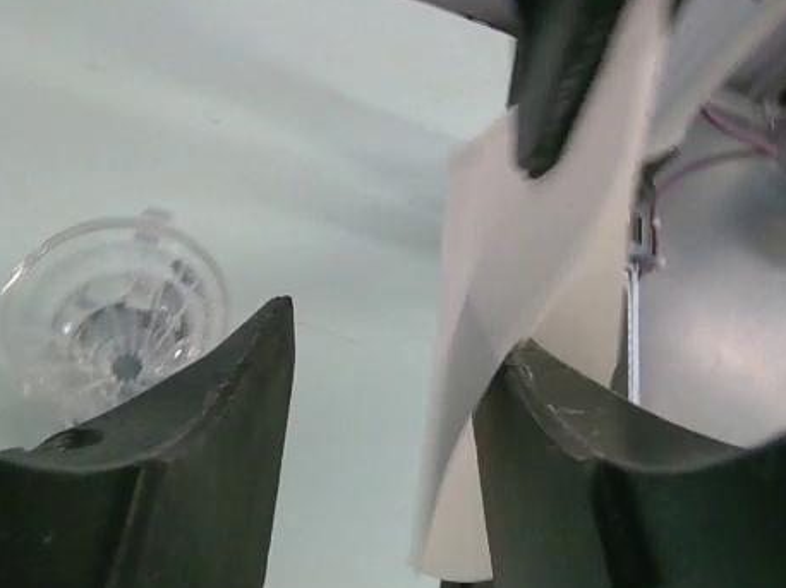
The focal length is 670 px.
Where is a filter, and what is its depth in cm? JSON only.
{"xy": [119, 302], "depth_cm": 37.2}
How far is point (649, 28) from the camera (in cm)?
10.8
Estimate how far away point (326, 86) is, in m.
0.672
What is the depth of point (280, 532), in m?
0.449
